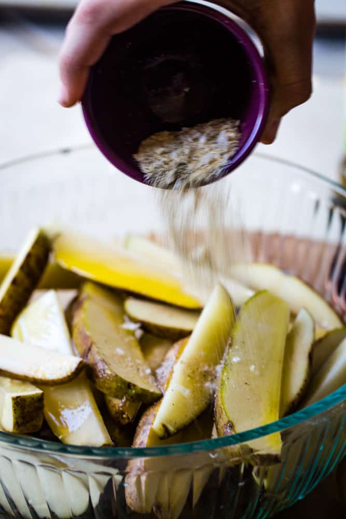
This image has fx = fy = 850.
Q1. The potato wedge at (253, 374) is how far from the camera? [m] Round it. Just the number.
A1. 0.44

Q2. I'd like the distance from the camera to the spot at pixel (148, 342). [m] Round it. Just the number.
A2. 0.52

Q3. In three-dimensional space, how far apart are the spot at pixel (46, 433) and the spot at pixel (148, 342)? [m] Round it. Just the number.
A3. 0.09

